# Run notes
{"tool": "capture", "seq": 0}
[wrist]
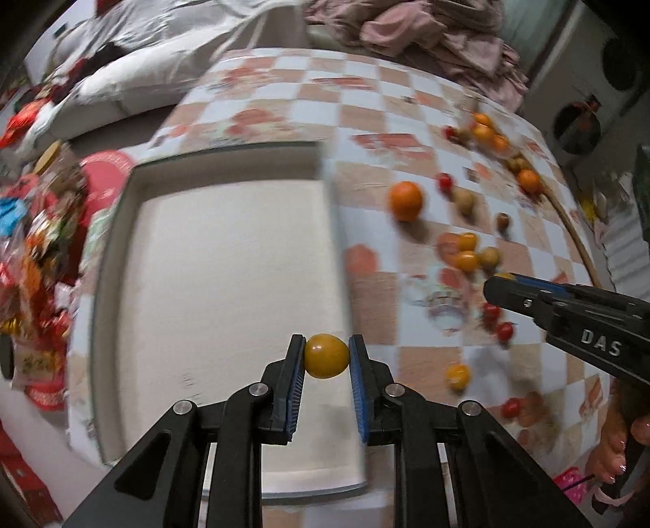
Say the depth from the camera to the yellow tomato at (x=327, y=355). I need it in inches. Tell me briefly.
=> It's roughly 4.4 inches from the lens.
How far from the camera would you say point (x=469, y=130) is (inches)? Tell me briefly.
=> That's 11.5 inches.
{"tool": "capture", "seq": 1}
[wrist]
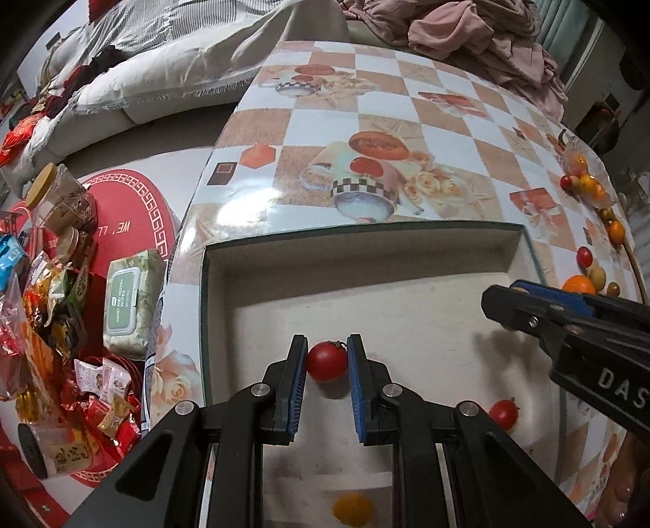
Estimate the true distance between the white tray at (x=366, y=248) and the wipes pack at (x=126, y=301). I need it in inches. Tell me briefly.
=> That's roughly 13.0 inches.
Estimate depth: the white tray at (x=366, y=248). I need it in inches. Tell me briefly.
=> It's roughly 5.6 inches from the lens.
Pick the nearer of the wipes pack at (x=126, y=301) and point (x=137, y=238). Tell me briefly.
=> The wipes pack at (x=126, y=301) is nearer.
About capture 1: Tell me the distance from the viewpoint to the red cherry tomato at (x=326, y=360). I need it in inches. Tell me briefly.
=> The depth is 4.4 inches.
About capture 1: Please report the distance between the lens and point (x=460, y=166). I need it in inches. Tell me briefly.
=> It's about 7.7 inches away.
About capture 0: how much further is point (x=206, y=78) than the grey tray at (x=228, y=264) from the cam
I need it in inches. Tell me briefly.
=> Around 4.5 inches, I think.
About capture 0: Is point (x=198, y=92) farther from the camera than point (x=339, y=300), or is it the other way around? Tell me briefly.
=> Farther: point (x=198, y=92)
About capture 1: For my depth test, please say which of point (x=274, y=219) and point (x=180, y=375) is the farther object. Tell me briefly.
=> point (x=274, y=219)
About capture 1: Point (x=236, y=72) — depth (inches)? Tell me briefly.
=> The depth is 25.0 inches.
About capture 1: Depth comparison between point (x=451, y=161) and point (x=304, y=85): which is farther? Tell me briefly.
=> I think point (x=304, y=85).
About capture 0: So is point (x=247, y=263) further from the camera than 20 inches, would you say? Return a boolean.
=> false
